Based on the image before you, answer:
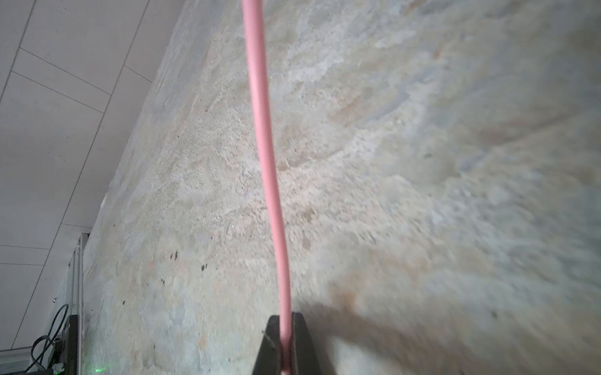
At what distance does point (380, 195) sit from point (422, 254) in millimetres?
25

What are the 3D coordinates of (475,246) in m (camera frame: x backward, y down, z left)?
(-0.070, 0.017, -0.053)

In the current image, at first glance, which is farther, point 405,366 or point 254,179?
point 254,179

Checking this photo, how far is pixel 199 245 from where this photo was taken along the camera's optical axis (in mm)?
162

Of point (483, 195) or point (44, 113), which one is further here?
point (44, 113)

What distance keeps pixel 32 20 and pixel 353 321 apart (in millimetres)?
594

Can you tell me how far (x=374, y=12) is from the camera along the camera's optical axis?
12.3 centimetres

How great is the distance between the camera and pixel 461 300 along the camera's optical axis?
0.068m

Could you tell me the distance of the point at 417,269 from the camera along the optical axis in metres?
0.077

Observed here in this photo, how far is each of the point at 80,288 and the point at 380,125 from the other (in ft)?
1.693

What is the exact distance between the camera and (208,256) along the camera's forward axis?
0.498 feet

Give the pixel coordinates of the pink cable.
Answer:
(266,142)

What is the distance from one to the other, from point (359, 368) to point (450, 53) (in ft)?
0.378

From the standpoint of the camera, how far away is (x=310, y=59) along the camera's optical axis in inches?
5.65

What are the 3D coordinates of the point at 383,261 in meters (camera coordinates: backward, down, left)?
(-0.084, 0.026, -0.030)

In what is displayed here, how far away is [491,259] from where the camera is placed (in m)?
0.067

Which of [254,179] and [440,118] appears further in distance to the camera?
[254,179]

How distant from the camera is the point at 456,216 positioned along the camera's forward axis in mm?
75
